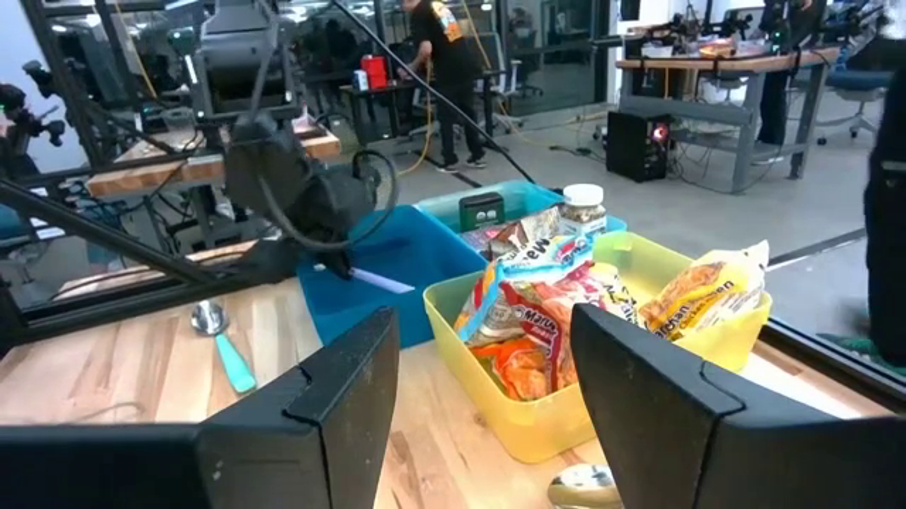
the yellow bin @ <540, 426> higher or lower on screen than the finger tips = lower
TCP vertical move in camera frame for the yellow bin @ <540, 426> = down
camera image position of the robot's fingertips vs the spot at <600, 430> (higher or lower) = higher
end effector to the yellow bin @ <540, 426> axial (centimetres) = 15.6
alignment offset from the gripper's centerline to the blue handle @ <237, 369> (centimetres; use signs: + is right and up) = -22.1, -21.2
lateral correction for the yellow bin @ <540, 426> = right
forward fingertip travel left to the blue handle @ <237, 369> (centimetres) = 28.6
